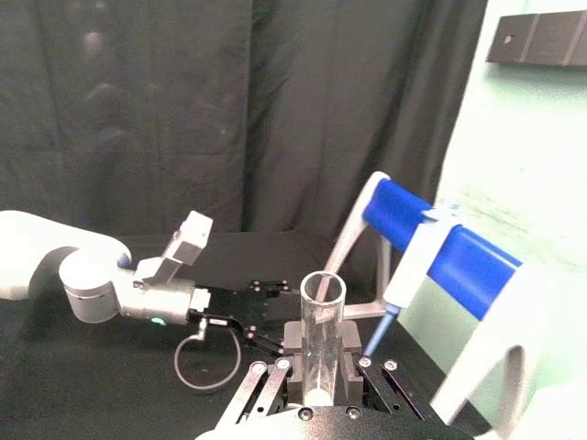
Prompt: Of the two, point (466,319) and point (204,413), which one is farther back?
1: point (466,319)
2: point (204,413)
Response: 1

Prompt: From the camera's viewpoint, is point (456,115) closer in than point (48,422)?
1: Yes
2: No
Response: 2

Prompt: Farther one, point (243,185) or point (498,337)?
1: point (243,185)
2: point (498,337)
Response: 1

